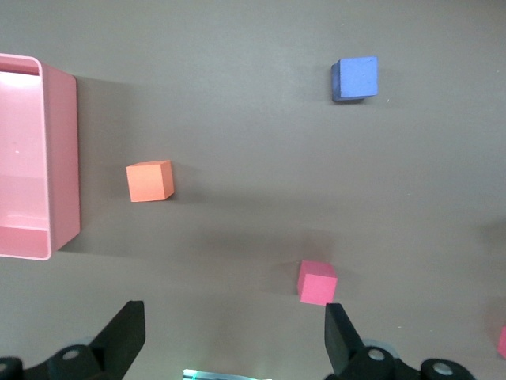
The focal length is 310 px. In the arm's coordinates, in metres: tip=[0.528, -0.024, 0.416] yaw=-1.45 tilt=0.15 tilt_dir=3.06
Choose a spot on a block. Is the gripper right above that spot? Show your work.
Block: at (353, 74)
Spot straight below the gripper: (256, 172)
Offset right in the picture ≈ 0.156 m
Offset up in the picture ≈ 0.164 m
Picture right, in the arm's axes = (cos(yaw), sin(yaw)) = (cos(-1.45), sin(-1.45)) = (0.121, -0.993)
Picture up, in the arm's axes = (-sin(yaw), cos(yaw)) = (0.993, 0.121)
Move = offset right × picture right + offset up × picture up = 0.156 × (0.121, -0.993) + 0.164 × (0.993, 0.121) = (0.182, -0.135) m
Target = tip + move = (0.528, -0.024) + (0.182, -0.135) = (0.710, -0.159) m
Length of the move = √(0.182² + (-0.135)²) = 0.227 m
Lined up (within 0.02 m)? 0.227 ≥ 0.02, so no
